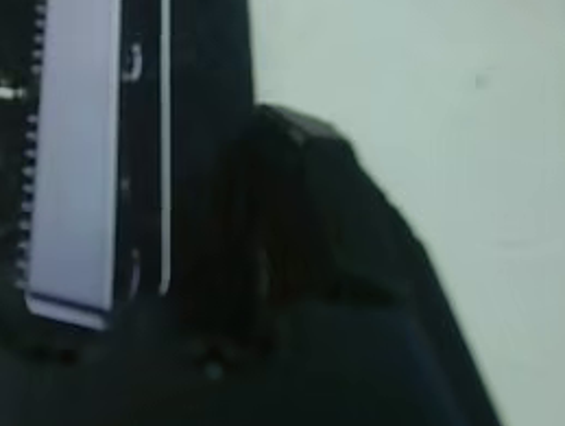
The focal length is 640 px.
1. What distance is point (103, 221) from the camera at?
Somewhere near 10.6 centimetres.
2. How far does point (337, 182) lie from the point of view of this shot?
Approximately 10.1 centimetres.
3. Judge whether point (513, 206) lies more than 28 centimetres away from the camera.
no
